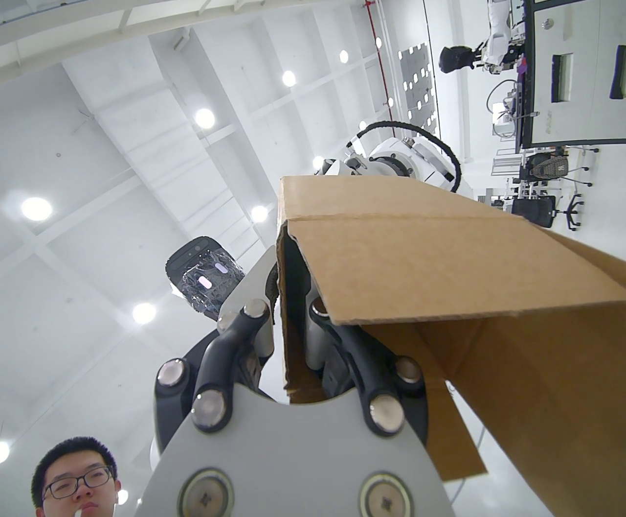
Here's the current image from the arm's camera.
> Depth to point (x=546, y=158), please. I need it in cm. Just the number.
246.6
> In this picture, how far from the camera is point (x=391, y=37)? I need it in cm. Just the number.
490.0
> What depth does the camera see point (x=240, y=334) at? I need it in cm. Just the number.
8.0
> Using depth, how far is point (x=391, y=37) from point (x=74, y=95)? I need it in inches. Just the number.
234.0
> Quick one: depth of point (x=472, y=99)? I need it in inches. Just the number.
184.1
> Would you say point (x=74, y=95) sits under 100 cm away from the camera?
No.
